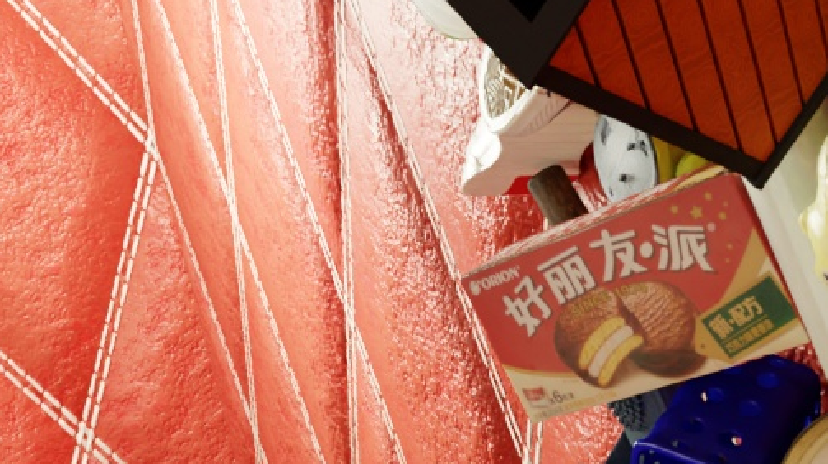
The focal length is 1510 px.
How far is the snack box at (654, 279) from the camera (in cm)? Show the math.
Opposite edges: (496, 356), (769, 250)
Physical size ~ 18.8 cm
Apparent size = sqrt((769 - 496)**2 + (356 - 250)**2) = 293 px
Depth = focal length * physical size / apparent size = 1510 * 18.8 / 293 = 96.9 cm
